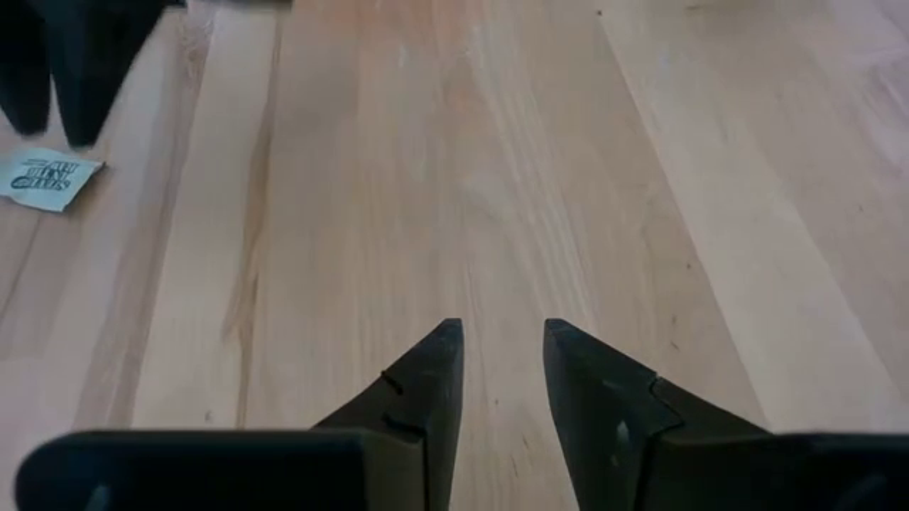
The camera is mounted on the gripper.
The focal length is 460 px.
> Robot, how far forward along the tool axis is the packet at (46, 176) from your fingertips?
145 millimeters along the approach axis.
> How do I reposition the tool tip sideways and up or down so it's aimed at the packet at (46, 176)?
229 millimeters to the left and 11 millimeters up should do it.
